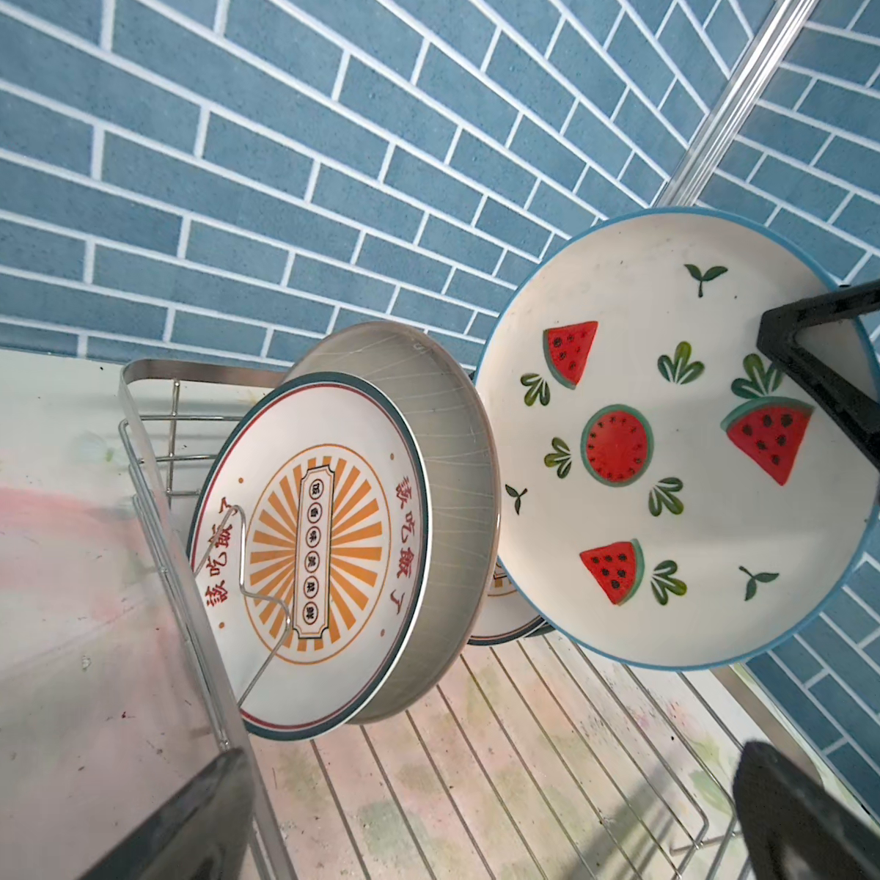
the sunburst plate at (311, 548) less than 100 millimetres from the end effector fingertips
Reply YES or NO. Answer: NO.
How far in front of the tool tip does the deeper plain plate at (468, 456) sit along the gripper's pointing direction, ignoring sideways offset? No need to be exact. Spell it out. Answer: One hundred fifty millimetres.
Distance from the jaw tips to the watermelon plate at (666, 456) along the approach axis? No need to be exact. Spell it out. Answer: One hundred fifty-seven millimetres.
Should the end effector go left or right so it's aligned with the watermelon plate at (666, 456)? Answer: Right.
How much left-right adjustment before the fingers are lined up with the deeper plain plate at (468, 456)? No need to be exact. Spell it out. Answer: Left nine millimetres.
